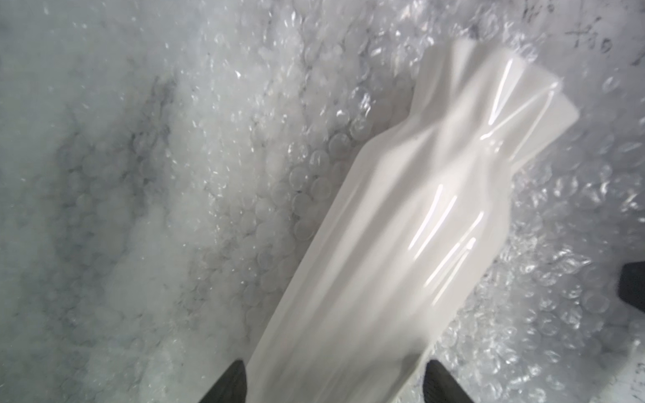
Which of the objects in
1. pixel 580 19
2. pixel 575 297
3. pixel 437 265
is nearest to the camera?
pixel 437 265

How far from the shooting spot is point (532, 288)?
0.461ft

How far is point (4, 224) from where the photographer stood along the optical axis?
0.483 ft

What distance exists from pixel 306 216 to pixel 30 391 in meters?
0.197

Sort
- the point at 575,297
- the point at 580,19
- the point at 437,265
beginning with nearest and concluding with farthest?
the point at 437,265, the point at 580,19, the point at 575,297

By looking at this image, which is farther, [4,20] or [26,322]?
[26,322]

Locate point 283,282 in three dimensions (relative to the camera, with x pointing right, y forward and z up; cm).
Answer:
(-2.0, 14.7, -4.0)

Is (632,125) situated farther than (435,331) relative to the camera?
Yes

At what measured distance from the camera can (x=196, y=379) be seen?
6.28 inches

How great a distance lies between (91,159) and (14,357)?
0.412ft

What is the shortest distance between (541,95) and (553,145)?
0.150 feet

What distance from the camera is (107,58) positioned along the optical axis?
13.1cm

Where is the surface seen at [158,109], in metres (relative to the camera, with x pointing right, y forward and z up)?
(-0.076, 0.134, 0.040)

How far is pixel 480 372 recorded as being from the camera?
150 millimetres

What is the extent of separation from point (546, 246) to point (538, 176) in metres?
0.034

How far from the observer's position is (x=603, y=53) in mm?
121

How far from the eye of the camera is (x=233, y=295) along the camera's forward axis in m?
0.149

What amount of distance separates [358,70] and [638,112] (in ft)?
0.416

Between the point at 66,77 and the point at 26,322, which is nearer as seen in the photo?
the point at 66,77

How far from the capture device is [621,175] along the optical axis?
12.9 cm

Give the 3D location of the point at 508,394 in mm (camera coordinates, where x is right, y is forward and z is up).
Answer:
(106, 151, -103)

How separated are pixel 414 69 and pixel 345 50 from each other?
31 millimetres

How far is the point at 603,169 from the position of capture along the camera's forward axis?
129mm
